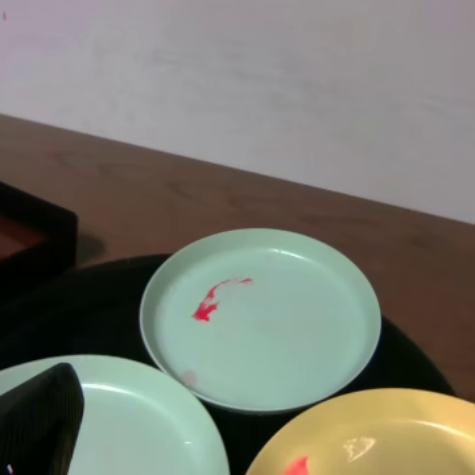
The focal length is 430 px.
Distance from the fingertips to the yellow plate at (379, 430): 20.6 centimeters.
